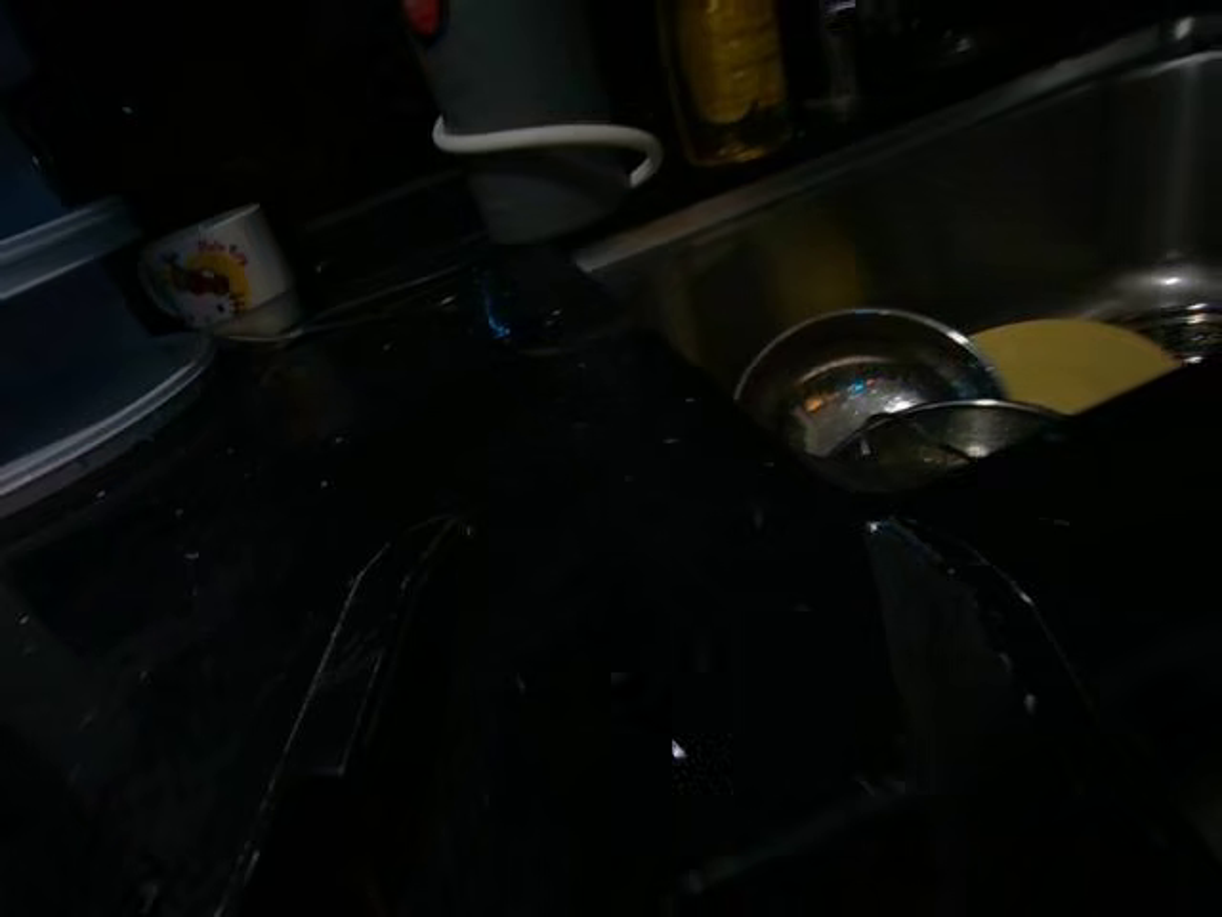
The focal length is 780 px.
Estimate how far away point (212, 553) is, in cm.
28.7
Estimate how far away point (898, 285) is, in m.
0.580
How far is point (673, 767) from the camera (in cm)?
14.9
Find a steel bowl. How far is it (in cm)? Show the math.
Position in the image: (905, 449)
Endpoints: (854, 467), (1034, 407)
Apparent span = sqrt((1034 - 854)**2 + (467 - 407)**2) = 190 px
Actual span ~ 9.9 cm
Distance = focal length * actual span / apparent span = 780 * 9.9 / 190 = 40.6 cm
